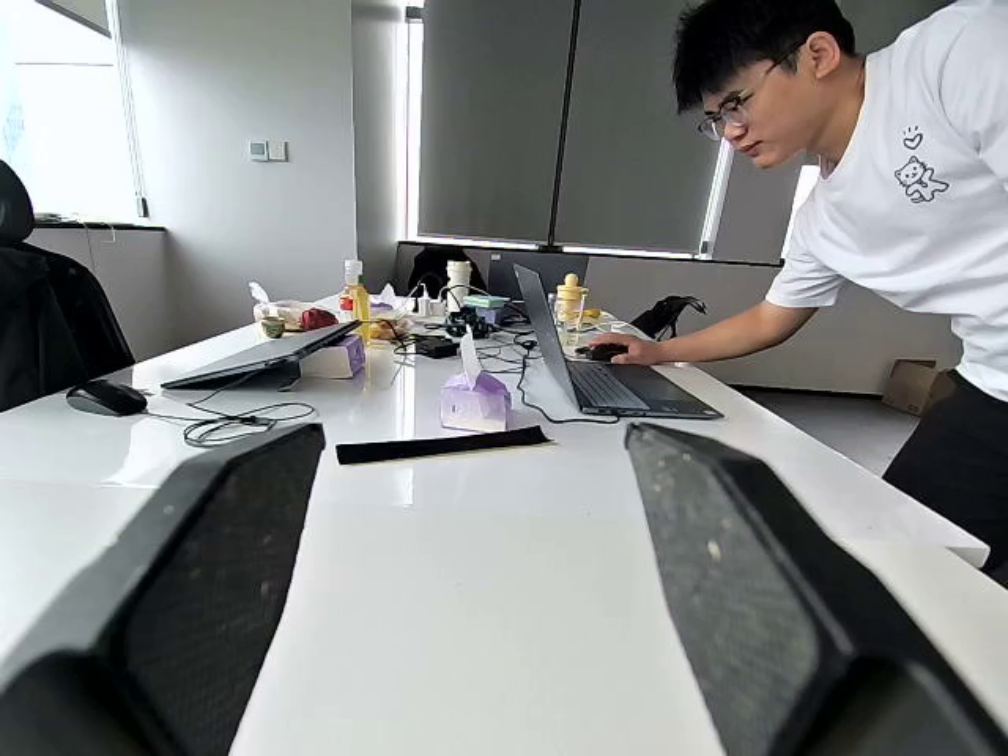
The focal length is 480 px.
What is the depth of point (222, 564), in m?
0.07
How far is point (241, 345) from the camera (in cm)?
105.0
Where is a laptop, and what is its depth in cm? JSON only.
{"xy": [600, 386], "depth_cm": 89.4}
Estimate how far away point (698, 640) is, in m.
0.07
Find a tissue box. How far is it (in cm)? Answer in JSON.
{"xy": [478, 408], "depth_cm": 67.1}
